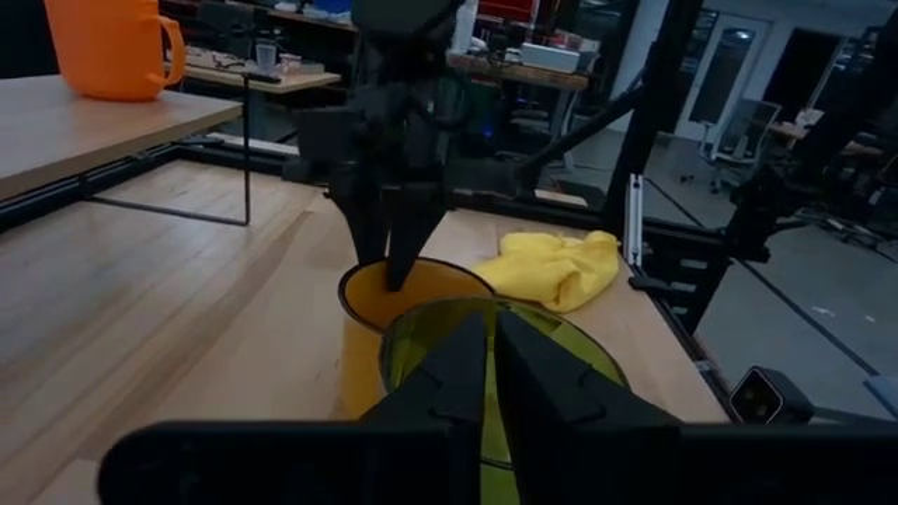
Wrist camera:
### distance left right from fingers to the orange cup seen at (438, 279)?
2.2 cm left.

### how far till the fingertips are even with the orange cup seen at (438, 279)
23.7 cm.

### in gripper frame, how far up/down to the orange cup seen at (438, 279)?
8.5 cm down.

